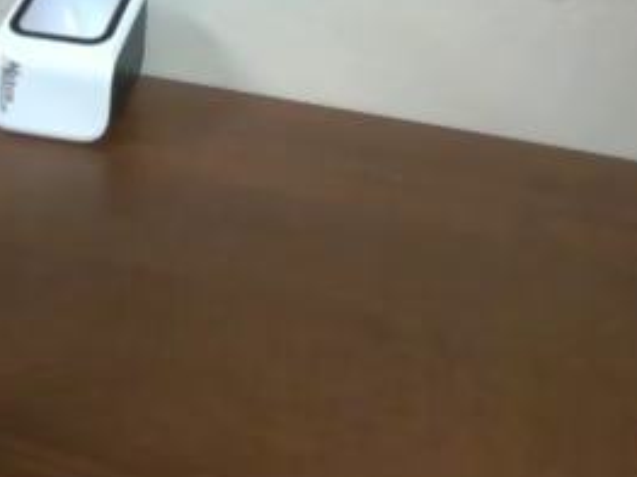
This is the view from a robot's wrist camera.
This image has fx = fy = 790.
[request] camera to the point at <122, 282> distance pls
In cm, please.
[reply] Approximately 41.0 cm.
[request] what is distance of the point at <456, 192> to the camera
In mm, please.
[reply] Its depth is about 547 mm.
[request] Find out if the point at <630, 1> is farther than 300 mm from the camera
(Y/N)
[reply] Y
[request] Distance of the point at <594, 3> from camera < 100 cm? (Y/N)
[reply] Y
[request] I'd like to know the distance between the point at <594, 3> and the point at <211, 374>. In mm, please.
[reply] Close to 392 mm.
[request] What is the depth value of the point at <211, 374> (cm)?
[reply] Around 36.3 cm.
